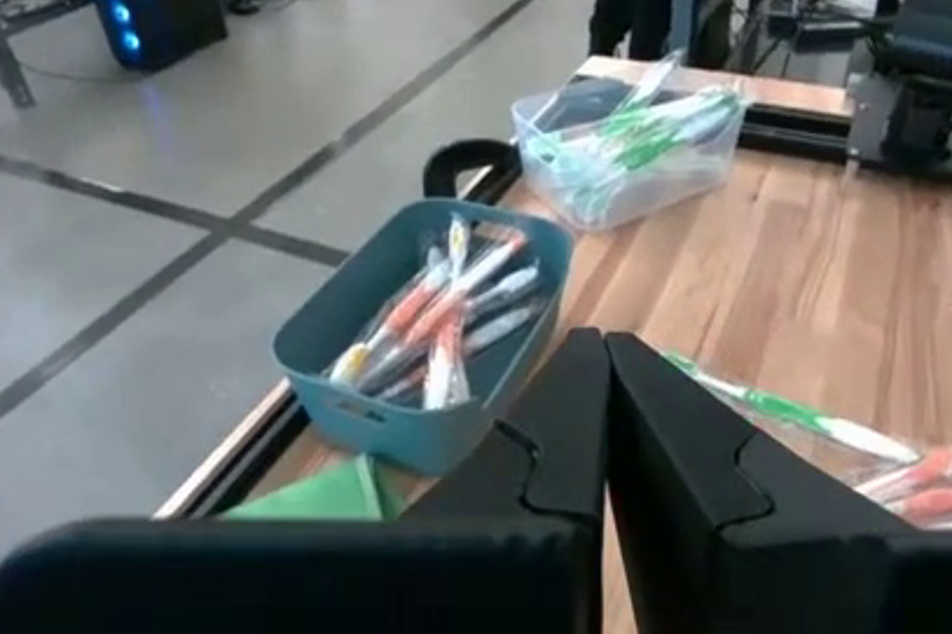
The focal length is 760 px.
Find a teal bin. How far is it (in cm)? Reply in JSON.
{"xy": [422, 440], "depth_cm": 44.9}
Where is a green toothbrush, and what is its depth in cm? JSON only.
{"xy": [838, 429], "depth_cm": 49.6}
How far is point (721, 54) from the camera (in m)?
2.496
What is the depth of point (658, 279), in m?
0.634
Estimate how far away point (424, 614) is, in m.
0.035
